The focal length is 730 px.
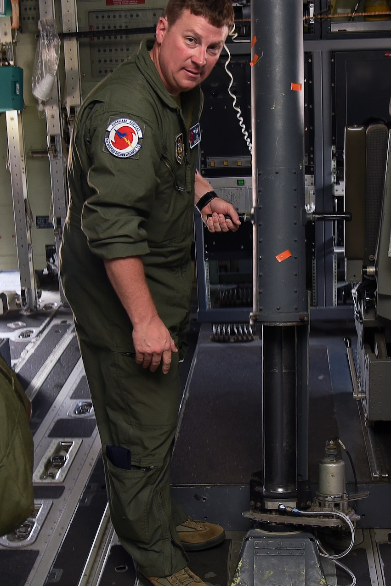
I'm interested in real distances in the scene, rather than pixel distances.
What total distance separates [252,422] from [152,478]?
3.89 feet

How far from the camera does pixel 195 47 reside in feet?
7.95

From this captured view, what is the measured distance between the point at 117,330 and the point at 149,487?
23.3 inches

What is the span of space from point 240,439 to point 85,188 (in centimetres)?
165

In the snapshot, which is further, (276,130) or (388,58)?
(388,58)

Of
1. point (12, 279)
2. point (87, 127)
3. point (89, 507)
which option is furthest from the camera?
point (12, 279)

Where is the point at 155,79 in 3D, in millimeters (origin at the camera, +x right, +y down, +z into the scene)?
(-138, -727, 2464)

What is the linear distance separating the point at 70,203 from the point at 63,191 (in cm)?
360

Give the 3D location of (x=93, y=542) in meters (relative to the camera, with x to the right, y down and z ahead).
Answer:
(-0.43, 1.05, 3.18)

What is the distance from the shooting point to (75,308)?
2.73 metres

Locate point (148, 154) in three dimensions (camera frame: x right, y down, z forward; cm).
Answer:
(-15, -44, 234)

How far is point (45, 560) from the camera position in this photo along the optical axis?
309 cm

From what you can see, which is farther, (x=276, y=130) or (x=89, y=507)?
(x=89, y=507)

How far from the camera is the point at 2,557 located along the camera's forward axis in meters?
3.15

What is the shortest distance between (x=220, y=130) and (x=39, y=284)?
2.48 m

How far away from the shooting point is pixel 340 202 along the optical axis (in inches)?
211

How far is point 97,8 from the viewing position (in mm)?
5893

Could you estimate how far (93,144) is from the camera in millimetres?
2345

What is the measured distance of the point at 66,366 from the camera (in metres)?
5.04

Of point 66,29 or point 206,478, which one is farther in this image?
point 66,29

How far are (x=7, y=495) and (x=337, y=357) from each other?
2996mm

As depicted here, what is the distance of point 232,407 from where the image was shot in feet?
13.2

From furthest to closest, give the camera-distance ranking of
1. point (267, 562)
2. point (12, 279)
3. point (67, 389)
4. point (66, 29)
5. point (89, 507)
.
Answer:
point (12, 279), point (66, 29), point (67, 389), point (89, 507), point (267, 562)
